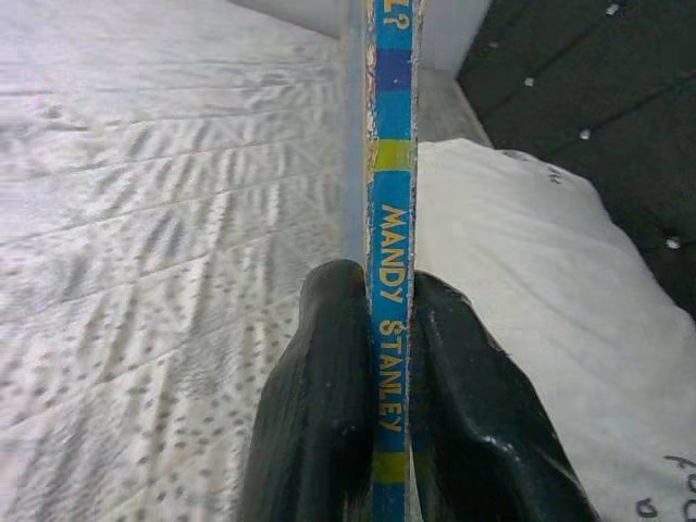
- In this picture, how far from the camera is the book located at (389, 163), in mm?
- 74 millimetres
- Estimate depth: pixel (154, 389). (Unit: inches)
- 16.0 inches
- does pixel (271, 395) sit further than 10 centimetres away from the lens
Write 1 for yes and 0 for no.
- 0
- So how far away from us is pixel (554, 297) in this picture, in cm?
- 46.3 centimetres
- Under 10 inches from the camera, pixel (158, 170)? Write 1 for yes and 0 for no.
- 0
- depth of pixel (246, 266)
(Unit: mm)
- 552 millimetres
